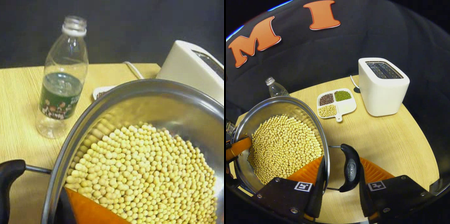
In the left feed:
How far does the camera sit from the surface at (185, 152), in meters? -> 0.251 meters, roughly.
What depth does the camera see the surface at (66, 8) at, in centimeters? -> Approximately 44.8 centimeters.
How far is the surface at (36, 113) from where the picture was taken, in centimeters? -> Approximately 35.2 centimeters.
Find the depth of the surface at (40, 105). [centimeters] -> I'd estimate 28.5 centimeters.
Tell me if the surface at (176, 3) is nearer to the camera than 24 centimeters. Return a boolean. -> False
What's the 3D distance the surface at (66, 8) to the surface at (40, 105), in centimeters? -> Just about 32.3 centimeters.
